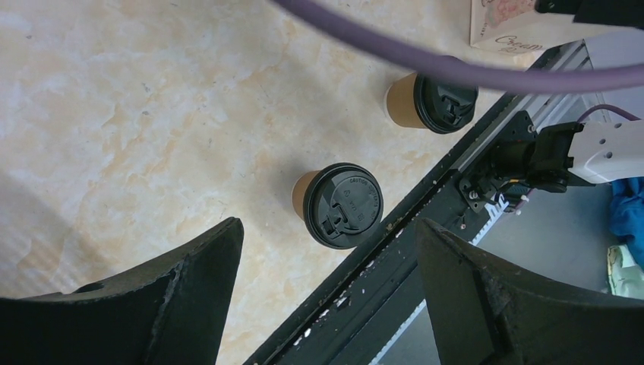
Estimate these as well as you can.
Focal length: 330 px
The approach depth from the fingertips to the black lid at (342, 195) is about 12 cm.
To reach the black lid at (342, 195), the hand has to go right.
